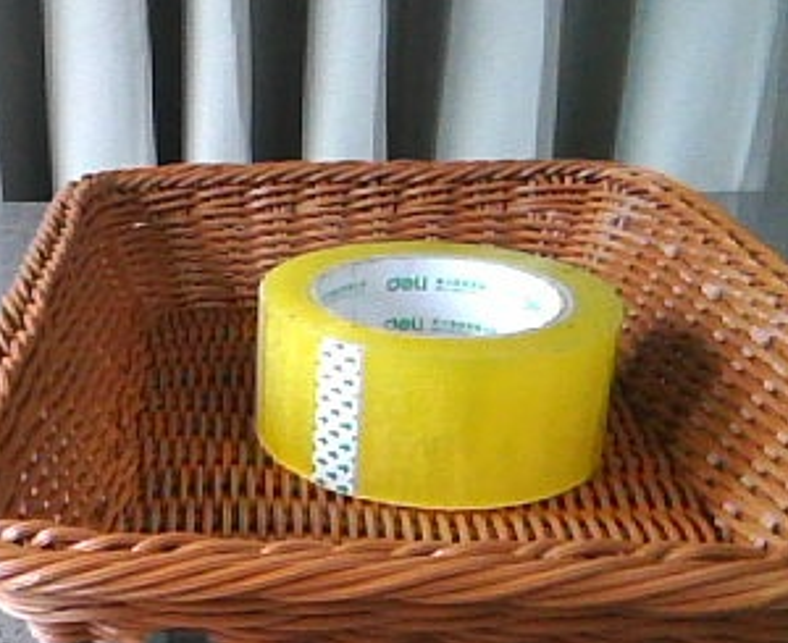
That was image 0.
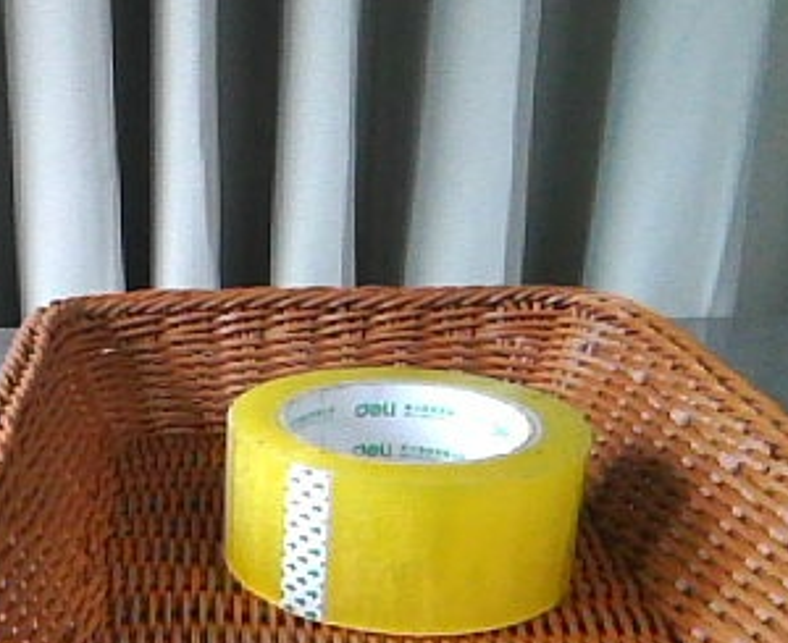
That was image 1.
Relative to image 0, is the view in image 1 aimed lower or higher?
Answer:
higher
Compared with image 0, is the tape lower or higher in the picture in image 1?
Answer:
lower
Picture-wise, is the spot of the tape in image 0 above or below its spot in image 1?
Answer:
above
